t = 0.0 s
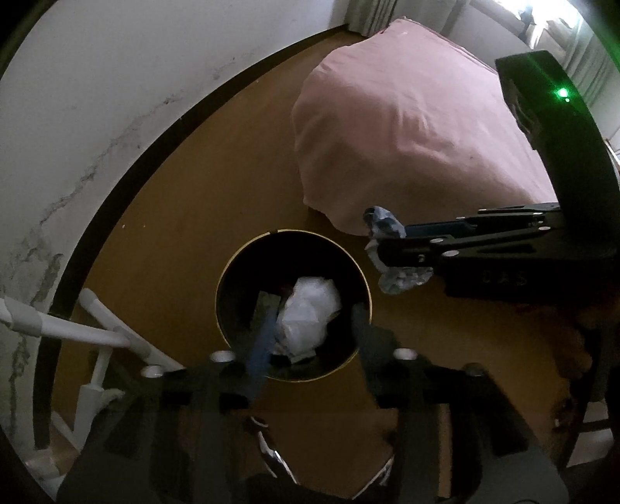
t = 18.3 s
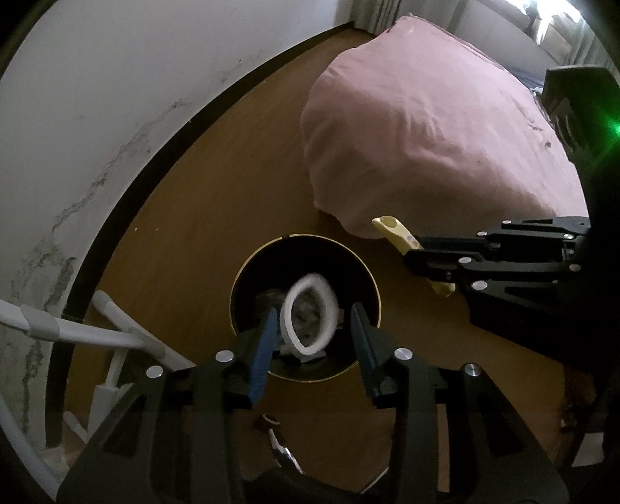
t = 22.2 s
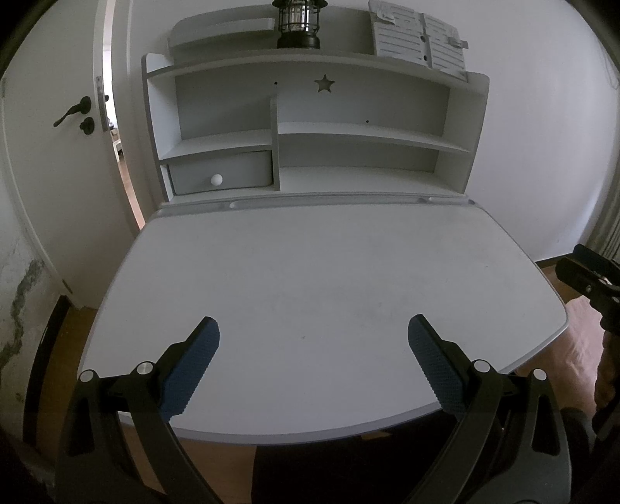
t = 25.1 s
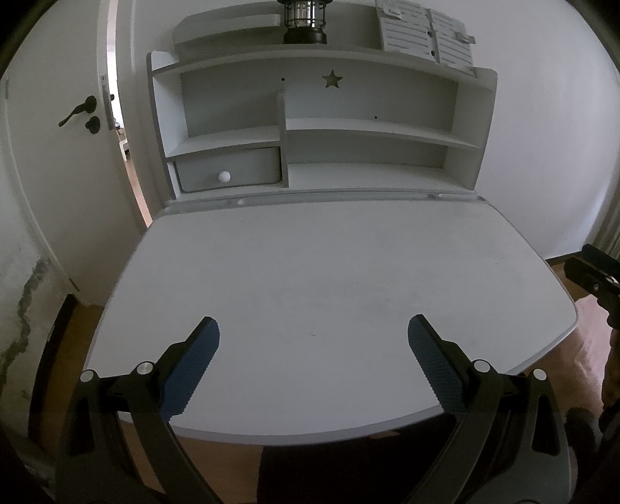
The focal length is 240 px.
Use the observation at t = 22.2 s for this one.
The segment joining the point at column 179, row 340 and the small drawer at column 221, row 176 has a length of 344 mm.
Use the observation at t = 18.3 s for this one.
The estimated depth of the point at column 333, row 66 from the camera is 336 mm.
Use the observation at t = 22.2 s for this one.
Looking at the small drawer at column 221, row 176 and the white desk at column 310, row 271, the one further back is the small drawer.
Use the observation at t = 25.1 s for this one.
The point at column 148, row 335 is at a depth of 220 mm.
